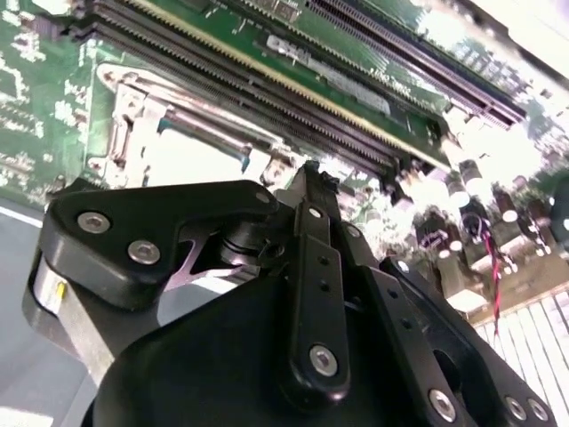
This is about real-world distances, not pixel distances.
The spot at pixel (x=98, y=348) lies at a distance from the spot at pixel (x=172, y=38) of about 4 inches.
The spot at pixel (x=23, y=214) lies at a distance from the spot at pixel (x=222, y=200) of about 7 inches.
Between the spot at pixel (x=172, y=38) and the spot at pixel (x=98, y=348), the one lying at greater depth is the spot at pixel (x=172, y=38).
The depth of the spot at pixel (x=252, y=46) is 4 inches.
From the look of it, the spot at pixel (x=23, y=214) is 8 inches from the camera.
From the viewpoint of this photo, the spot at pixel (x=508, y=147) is 6 inches away.
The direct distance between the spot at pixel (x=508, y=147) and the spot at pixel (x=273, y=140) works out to 4 inches.
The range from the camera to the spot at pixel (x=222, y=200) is 4 inches.
